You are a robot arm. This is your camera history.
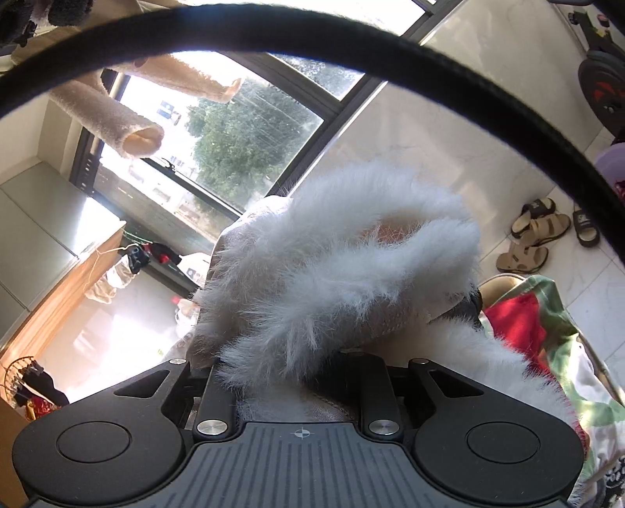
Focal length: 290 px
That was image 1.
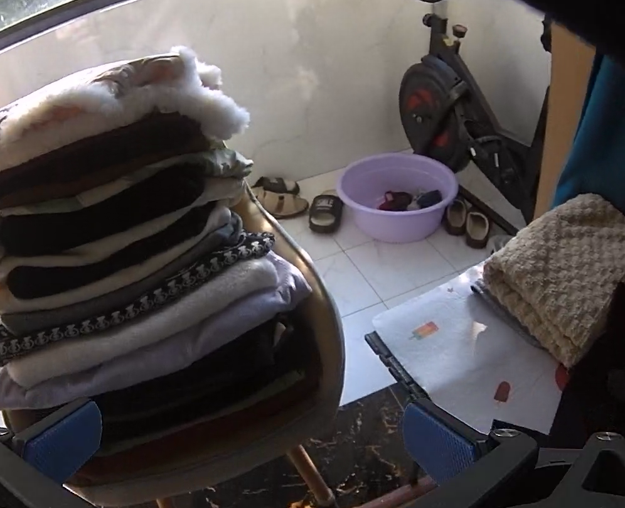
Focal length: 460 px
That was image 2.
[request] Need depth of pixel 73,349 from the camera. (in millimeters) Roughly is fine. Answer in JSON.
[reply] {"value_mm": 571}
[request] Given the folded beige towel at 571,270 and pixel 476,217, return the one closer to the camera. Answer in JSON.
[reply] {"value": "folded beige towel at 571,270"}
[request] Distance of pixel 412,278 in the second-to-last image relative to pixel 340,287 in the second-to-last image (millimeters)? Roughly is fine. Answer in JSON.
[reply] {"value_mm": 23}
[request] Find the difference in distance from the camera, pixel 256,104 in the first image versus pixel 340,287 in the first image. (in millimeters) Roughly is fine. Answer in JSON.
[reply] {"value_mm": 1122}
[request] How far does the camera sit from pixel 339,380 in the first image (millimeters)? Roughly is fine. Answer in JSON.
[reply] {"value_mm": 89}
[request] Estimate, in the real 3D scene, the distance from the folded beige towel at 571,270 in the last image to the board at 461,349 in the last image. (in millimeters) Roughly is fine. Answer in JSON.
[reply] {"value_mm": 227}
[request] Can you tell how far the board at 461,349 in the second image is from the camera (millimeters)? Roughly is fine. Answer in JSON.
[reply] {"value_mm": 690}
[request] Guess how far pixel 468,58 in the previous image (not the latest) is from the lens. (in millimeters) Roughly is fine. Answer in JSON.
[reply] {"value_mm": 782}
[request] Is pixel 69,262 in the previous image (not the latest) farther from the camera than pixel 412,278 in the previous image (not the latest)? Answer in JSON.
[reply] {"value": true}
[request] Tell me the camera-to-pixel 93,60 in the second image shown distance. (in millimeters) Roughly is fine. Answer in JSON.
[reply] {"value_mm": 1535}
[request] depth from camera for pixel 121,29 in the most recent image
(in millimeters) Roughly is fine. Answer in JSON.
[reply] {"value_mm": 1518}
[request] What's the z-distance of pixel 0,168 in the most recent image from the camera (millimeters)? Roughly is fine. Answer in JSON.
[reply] {"value_mm": 513}
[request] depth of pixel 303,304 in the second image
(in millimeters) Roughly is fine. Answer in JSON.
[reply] {"value_mm": 683}
